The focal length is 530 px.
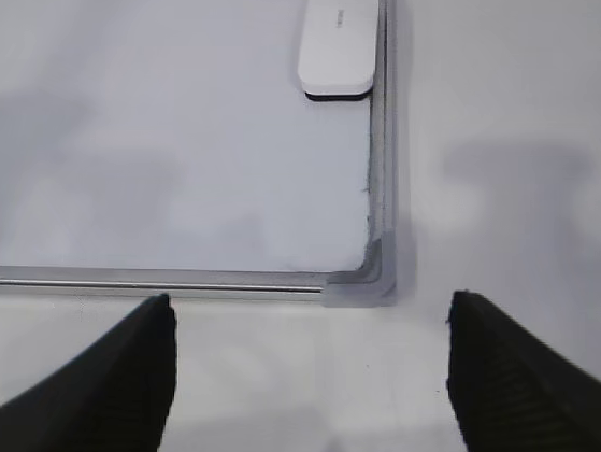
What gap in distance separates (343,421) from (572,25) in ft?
1.266

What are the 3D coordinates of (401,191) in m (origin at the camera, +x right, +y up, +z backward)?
(0.074, 0.026, -0.385)

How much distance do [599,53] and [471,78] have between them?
10.8 cm

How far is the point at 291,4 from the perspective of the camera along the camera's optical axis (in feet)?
1.658

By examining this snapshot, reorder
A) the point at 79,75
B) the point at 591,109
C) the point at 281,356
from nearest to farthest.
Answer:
the point at 281,356 → the point at 591,109 → the point at 79,75

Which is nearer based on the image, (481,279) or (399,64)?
(481,279)

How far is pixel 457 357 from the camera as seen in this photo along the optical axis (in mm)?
111

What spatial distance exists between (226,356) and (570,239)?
0.239 metres

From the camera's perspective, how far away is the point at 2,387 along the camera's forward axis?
34.2cm

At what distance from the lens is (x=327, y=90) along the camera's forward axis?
0.418 m

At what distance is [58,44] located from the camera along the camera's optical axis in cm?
51.1

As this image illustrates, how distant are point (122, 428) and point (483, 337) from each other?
6.6cm

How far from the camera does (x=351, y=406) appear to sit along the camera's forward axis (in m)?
0.311

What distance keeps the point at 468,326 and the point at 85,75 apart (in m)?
0.468

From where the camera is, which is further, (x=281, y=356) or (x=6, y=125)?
(x=6, y=125)

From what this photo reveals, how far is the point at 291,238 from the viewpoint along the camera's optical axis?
370 mm

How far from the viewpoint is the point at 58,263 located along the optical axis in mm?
382

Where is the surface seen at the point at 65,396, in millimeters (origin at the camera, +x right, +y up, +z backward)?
(-35, -25, -81)

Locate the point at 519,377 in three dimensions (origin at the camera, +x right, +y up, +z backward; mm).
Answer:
(35, -24, -83)

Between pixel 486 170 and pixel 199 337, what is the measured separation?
235 mm

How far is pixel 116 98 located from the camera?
18.22 inches

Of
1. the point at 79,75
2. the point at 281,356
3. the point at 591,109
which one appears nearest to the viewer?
the point at 281,356

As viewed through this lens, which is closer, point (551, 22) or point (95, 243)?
point (95, 243)
